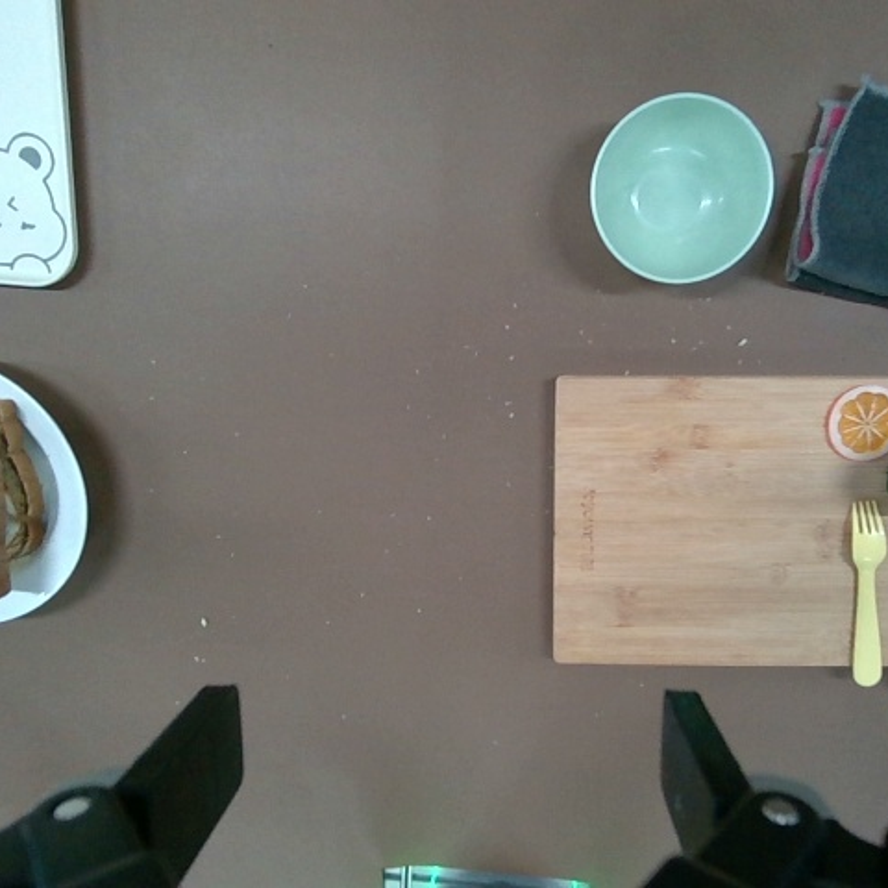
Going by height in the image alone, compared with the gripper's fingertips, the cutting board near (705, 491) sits higher.
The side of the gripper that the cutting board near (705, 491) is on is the right.
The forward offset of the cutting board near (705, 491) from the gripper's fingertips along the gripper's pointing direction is 39.0 cm.
